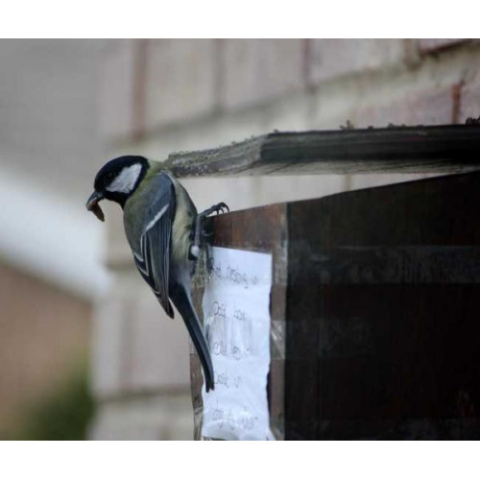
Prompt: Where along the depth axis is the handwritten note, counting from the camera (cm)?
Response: 90.8 cm.

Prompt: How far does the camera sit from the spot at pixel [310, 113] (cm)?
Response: 113.5 cm.

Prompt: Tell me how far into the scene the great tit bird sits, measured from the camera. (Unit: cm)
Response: 105.0 cm.

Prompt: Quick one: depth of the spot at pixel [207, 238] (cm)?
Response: 96.4 cm.

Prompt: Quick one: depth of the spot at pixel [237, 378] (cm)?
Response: 90.6 cm.

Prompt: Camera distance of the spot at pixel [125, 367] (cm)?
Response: 134.4 cm.

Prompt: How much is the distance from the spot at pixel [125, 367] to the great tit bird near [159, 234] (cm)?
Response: 31.1 cm.

